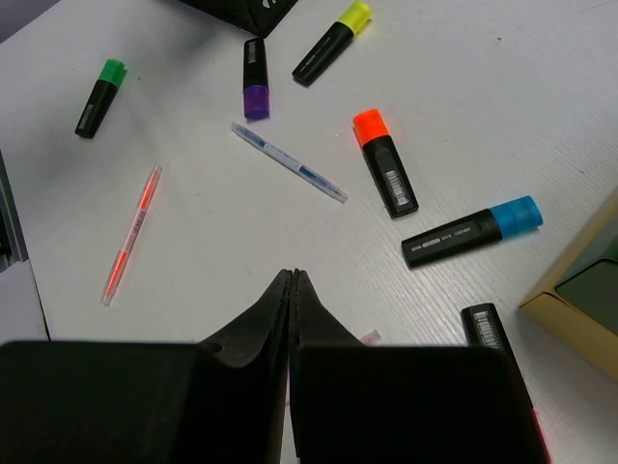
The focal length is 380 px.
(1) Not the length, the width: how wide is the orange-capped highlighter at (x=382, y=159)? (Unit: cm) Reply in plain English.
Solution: Best guess: 2.7 centimetres.
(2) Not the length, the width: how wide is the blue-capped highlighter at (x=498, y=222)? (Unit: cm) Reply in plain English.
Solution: Best guess: 2.4 centimetres.
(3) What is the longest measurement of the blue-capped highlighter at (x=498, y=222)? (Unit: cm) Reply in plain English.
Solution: 10.4 centimetres or so.
